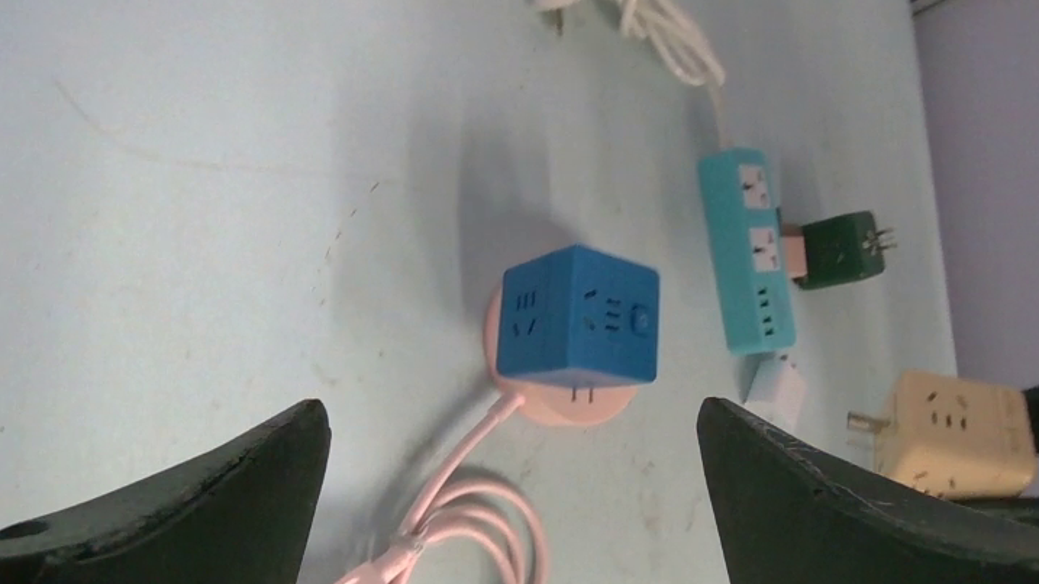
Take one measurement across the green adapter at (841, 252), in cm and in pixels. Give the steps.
Real span ≈ 5.7 cm
Opposite edges: (834, 216), (848, 283)
Span in the image = sqrt((848 - 834)^2 + (283 - 216)^2) = 68 px
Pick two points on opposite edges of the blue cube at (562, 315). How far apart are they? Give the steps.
Real span ≈ 8.1 cm
Opposite edges: (500, 311), (658, 323)
Span in the image = sqrt((658 - 500)^2 + (323 - 311)^2) = 158 px
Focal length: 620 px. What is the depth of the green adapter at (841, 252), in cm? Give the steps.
Depth = focal length * real span / span in the image = 620 * 5.7 / 68 = 52.0 cm
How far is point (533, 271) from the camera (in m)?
0.313
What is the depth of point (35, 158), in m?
0.244
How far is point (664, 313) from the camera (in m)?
0.450
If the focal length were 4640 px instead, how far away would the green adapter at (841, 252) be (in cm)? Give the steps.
Depth = focal length * real span / span in the image = 4640 * 5.7 / 68 = 388.9 cm
